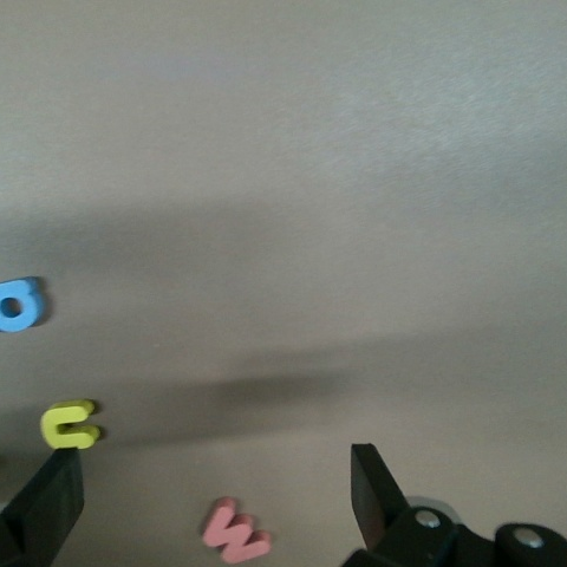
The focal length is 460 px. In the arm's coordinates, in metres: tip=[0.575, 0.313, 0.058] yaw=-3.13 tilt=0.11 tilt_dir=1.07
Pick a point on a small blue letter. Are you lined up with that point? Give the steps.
Small blue letter: pixel (10, 306)
Where the gripper would land: (230, 381)
Error right in the picture ~ -0.104 m
Error up in the picture ~ 0.039 m
Picture right, in the arm's axes = (cos(yaw), sin(yaw)) = (cos(-3.13), sin(-3.13)) = (-1.000, -0.012)
Picture up, in the arm's axes = (-sin(yaw), cos(yaw)) = (0.012, -1.000)
Move = error right * picture right + error up * picture up = -0.104 * (-1.000, -0.012) + 0.039 * (0.012, -1.000) = (0.104, -0.038) m
Goal = tip + move = (0.575, 0.313) + (0.104, -0.038) = (0.679, 0.275) m
Distance to move = sqrt(0.104**2 + (-0.038)**2) = 0.111 m
Lined up (within 0.02 m)? 0.111 >= 0.02, so no
